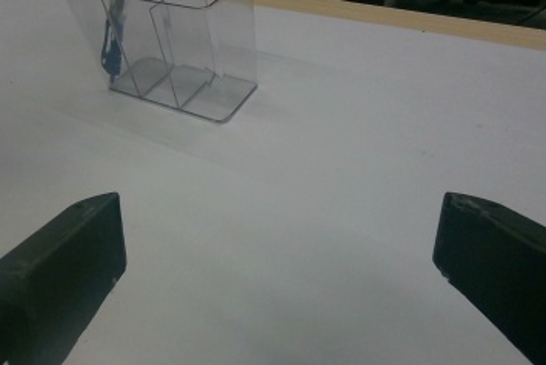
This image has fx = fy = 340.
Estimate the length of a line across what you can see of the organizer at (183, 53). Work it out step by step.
True size: about 12.6 cm
Opposite edges: (100, 61), (256, 61)
Size in pixels = 256 - 100 = 156 px
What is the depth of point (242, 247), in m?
0.19
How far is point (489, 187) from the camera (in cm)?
20.0
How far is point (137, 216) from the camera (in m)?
0.21
